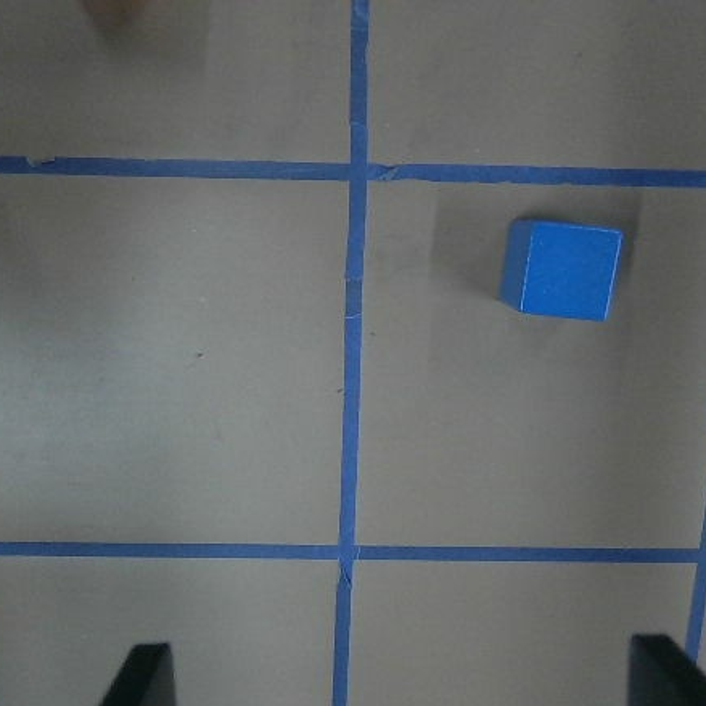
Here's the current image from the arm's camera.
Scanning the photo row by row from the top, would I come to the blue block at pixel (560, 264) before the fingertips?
Yes.
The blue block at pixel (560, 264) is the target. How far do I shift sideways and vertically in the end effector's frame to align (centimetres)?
It's 10.5 cm to the right and 9.5 cm up in the gripper's frame.
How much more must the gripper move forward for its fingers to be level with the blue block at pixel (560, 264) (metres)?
0.253 m along the approach axis.
